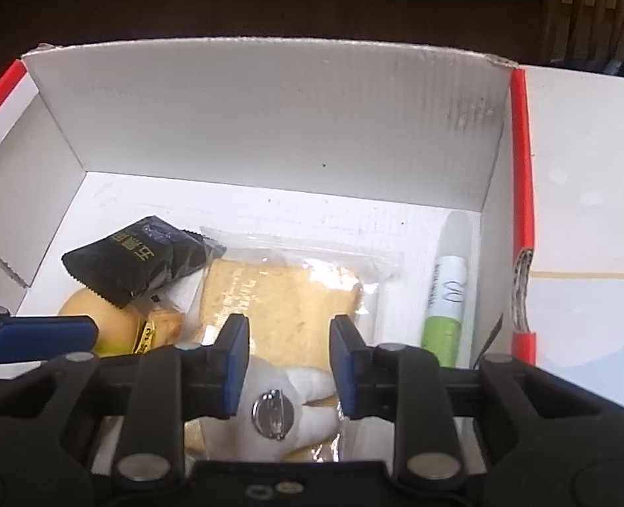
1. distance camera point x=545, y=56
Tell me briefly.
The depth is 82.7 cm.
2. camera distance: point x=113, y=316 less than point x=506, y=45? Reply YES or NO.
YES.
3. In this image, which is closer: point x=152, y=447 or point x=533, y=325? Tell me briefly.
Point x=152, y=447 is nearer the lens.
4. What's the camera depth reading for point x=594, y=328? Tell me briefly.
The camera is 23.4 cm from point x=594, y=328.
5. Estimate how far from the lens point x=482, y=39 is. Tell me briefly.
The depth is 144.2 cm.
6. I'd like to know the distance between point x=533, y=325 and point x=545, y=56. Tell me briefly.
Looks like 79.6 cm.
